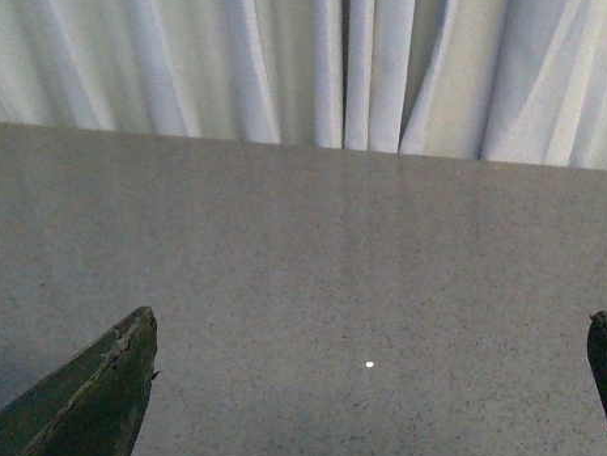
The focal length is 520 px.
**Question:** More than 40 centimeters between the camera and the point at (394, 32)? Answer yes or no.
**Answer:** yes

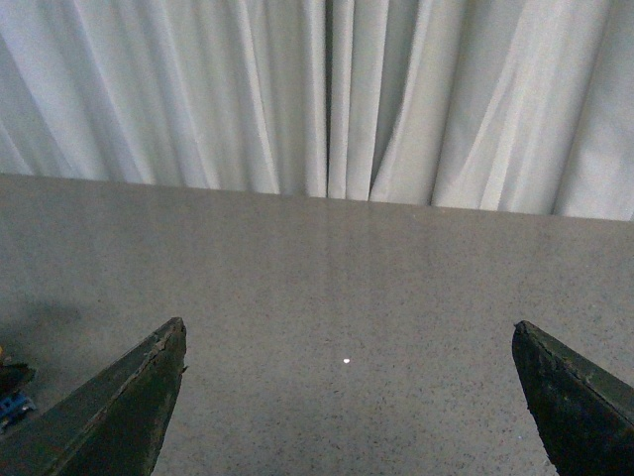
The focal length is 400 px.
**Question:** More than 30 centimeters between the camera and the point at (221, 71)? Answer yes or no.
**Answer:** yes

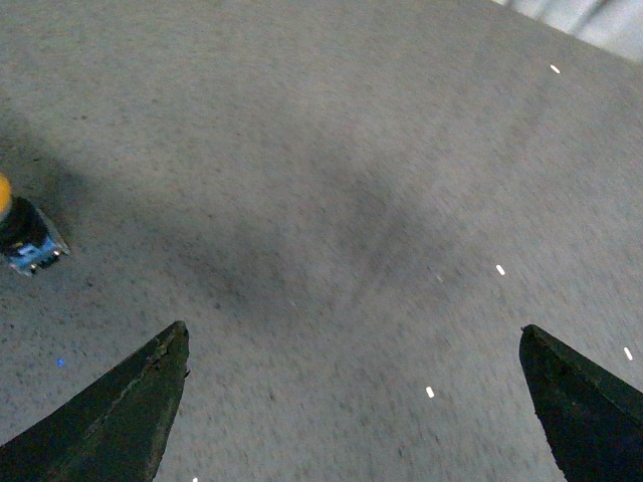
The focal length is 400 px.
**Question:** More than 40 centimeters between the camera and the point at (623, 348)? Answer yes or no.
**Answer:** no

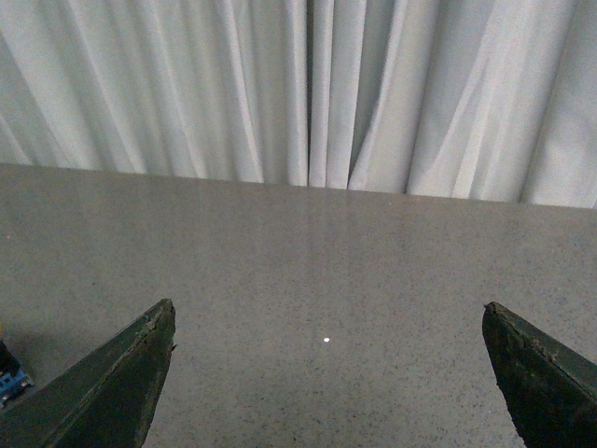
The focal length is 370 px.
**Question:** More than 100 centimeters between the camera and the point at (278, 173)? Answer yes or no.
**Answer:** no

